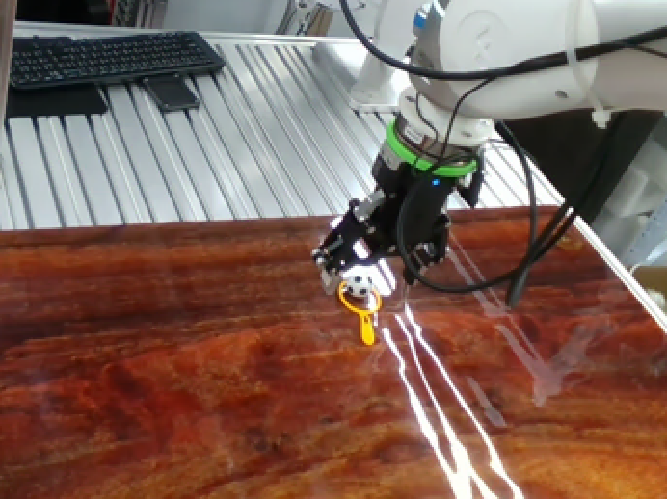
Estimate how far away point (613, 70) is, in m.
0.493
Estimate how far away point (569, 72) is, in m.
0.514
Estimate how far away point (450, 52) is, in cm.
57.8
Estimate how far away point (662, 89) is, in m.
0.480
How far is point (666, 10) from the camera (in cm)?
46.3
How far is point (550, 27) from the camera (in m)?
0.517
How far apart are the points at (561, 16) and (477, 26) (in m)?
0.060
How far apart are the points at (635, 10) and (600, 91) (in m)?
0.054
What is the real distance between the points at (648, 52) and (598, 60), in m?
0.031
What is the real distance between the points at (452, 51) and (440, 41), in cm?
1.5
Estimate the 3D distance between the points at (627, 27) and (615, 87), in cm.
3.7
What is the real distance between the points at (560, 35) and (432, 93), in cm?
23.6
